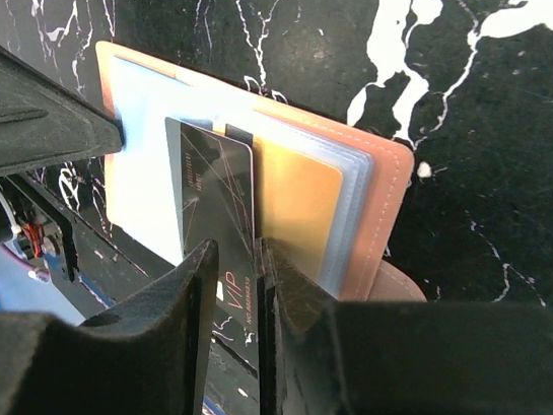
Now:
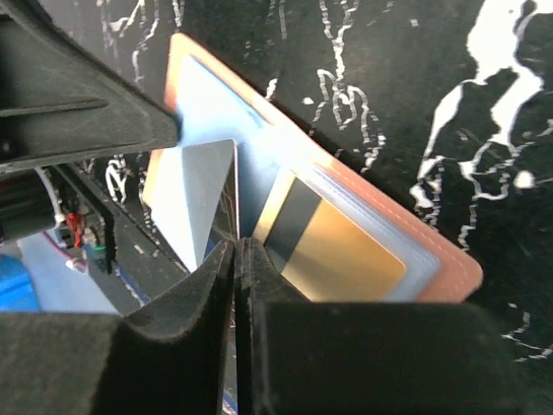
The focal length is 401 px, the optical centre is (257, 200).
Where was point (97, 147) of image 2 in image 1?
[40, 157]
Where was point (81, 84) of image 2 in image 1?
[19, 100]
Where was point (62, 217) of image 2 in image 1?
[18, 228]
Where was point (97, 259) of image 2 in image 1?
[59, 267]
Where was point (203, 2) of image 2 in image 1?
[134, 13]
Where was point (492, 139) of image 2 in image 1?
[396, 135]
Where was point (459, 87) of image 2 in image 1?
[364, 90]
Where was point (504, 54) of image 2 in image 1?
[397, 59]
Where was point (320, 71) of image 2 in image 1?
[246, 77]
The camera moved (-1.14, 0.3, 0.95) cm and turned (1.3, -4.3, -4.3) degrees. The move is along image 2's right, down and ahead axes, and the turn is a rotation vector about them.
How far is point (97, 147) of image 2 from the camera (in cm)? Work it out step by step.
Same point in image 1: (40, 157)
Lens distortion: small
Corrected for the turn = (40, 157) rotated by (-1.3, 4.3, 4.3) degrees = (81, 153)
Shift in x = 81 − 97 = -16 px
Pixels from centre = 81 − 257 = -176 px
Depth = (focal length × move right − pixels from centre × move ahead) ÷ shift = (401 × (-1.14) − (-176) × 0.95) ÷ (-16) = (-457.14 − (-167.2)) ÷ (-16) = -289.94 ÷ (-16) = 18.1 cm
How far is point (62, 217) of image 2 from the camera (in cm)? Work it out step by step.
Same point in image 1: (18, 228)
Lens distortion: small
Corrected for the turn = (18, 228) rotated by (-1.3, 4.3, 4.3) degrees = (55, 220)
Shift in x = 55 − 62 = -7 px, too small to triangulate
Depth ≈ 36.4 cm
